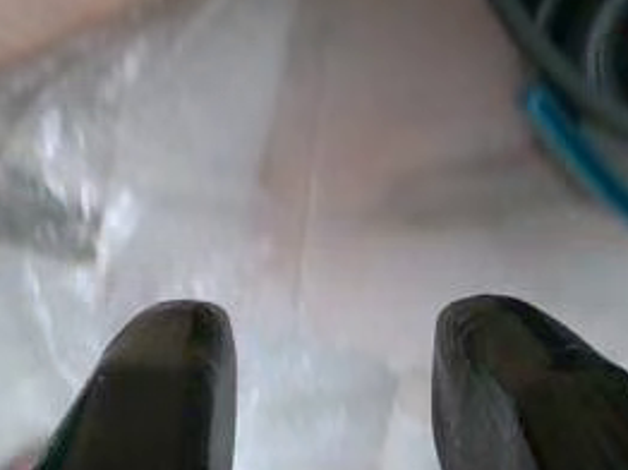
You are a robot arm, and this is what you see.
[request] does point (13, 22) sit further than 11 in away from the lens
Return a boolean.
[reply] true
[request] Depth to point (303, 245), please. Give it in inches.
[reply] It's 26.4 in away.
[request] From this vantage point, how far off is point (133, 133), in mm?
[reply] The camera is 703 mm from point (133, 133).
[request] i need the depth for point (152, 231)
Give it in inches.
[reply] Approximately 27.3 in.
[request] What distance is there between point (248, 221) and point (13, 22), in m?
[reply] Approximately 0.202 m.
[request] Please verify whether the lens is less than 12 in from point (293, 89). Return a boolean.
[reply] false
